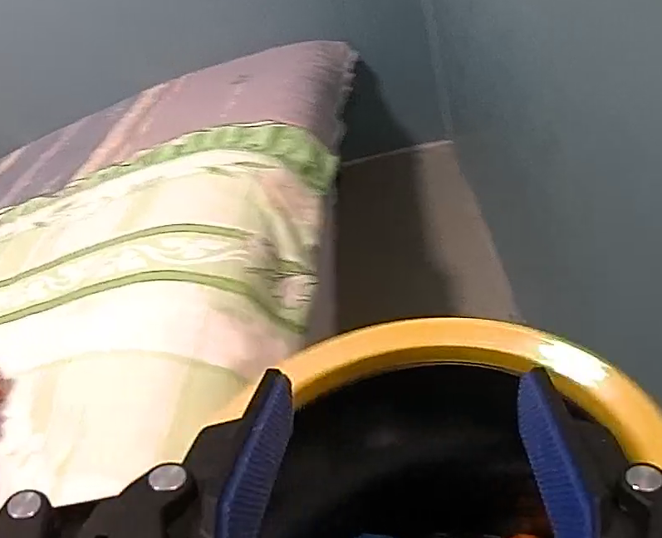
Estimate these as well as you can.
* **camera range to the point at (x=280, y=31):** 1524 millimeters
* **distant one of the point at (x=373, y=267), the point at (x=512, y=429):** The point at (x=373, y=267)
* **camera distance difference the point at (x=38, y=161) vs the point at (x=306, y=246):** 789 millimeters
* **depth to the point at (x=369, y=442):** 333 millimeters
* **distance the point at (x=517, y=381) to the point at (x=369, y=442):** 111 millimeters
